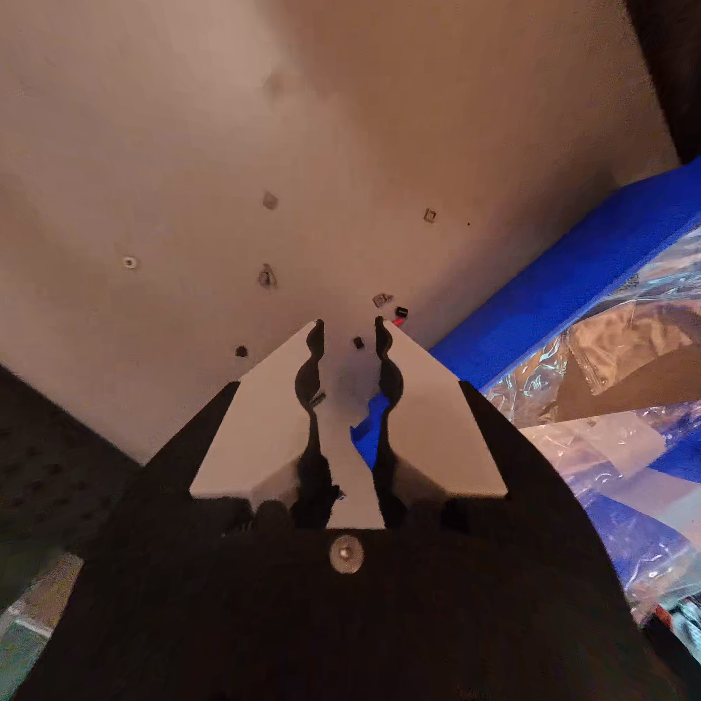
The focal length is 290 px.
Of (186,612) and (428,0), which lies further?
(428,0)

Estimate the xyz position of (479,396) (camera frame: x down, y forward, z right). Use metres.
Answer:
(0.014, 0.089, 0.039)

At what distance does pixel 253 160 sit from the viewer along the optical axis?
0.20 metres

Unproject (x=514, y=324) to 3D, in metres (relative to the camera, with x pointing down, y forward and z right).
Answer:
(-0.016, 0.185, 0.103)

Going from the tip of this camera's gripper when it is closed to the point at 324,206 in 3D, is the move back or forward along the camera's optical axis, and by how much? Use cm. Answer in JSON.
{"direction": "forward", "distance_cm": 6.2}

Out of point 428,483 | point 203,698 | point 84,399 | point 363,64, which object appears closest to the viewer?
point 203,698

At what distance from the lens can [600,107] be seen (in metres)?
0.21

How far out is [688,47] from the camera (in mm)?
191

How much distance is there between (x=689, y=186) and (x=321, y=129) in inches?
8.69

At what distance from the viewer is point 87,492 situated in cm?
23.8

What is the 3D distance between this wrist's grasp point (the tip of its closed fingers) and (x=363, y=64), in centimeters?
17.8

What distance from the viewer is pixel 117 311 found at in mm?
220

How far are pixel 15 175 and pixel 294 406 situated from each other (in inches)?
10.31

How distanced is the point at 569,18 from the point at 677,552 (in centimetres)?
36.4

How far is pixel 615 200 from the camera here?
219mm

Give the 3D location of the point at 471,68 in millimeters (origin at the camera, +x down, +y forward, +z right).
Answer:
(-191, 199, 82)

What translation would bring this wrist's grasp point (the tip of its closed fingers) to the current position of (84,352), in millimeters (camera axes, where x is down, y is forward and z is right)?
(17, 74, -205)

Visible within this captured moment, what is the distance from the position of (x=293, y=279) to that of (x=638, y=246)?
0.685 feet

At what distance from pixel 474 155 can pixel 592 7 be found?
113 millimetres

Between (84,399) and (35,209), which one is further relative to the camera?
(84,399)

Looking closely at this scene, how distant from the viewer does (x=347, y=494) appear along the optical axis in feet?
0.96

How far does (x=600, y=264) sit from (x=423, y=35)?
185 mm

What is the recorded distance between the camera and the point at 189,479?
0.212ft

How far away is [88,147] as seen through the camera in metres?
0.19

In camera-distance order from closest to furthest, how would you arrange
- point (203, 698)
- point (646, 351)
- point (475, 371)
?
point (203, 698)
point (475, 371)
point (646, 351)

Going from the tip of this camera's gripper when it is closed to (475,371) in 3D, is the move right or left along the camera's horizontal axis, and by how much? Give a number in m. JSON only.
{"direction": "right", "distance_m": 0.073}

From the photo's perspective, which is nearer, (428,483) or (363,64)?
(428,483)
